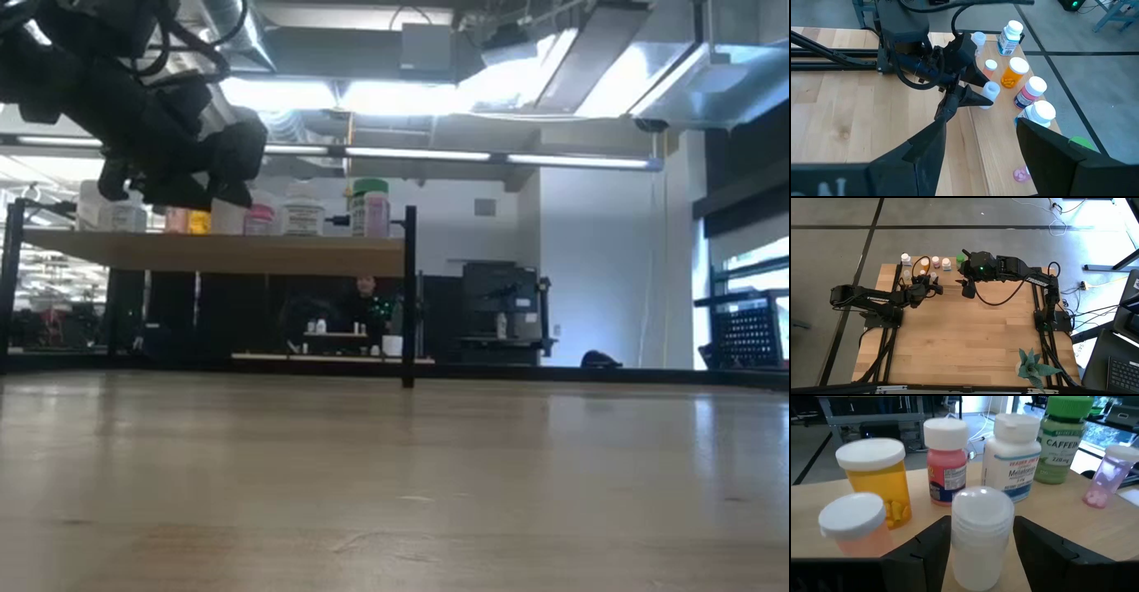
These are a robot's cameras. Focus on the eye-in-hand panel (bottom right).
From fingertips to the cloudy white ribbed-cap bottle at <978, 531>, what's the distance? Approximately 0.012 metres.
